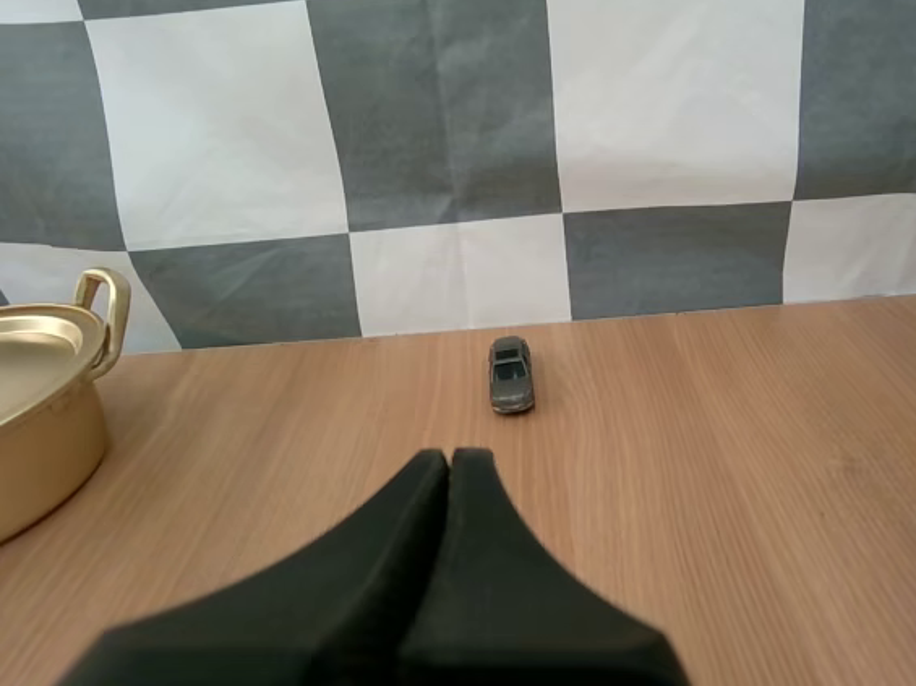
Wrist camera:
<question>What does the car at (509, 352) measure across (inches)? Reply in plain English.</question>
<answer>The width of the car at (509, 352) is 1.0 in.</answer>
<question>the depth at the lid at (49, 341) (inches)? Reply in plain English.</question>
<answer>The camera is separated from the lid at (49, 341) by 14.6 in.</answer>
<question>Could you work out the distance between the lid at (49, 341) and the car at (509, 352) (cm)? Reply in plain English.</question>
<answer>distance from the lid at (49, 341) to the car at (509, 352) is roughly 27.5 cm</answer>
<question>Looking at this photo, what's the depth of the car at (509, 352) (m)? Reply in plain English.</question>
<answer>The camera sees the car at (509, 352) at a depth of 0.390 m.</answer>
